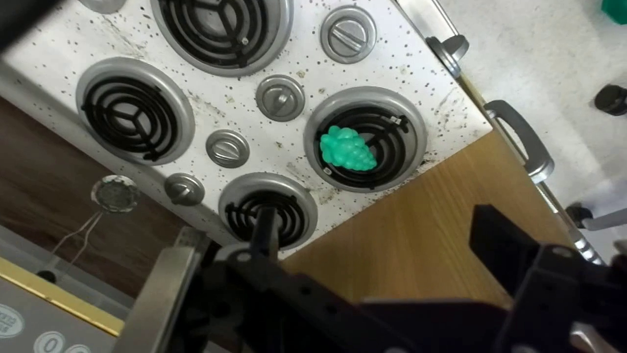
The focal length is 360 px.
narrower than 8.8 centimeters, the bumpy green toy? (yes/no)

yes

